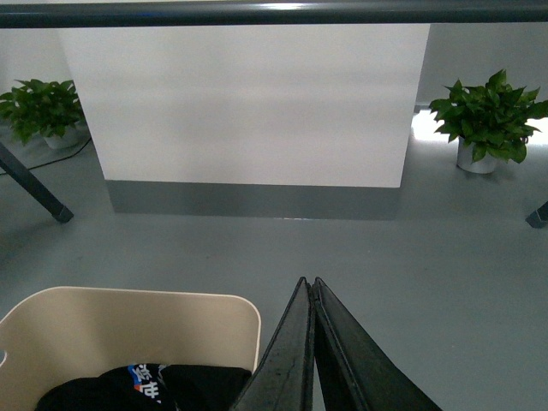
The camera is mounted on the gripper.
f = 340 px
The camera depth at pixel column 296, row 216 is 1021 mm.
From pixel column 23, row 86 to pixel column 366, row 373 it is 1790 mm.
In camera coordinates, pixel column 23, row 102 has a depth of 1367 mm.
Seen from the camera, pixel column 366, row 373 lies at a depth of 64 mm.
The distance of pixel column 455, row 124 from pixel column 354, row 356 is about 1322 mm.
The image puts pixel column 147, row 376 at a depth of 553 mm.
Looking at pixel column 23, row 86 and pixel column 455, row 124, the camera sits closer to pixel column 455, row 124.
